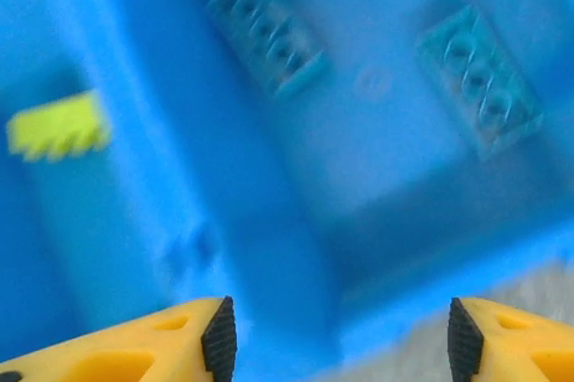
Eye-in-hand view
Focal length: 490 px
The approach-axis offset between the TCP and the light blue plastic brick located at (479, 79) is 15cm.
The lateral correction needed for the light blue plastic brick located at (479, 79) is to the right.
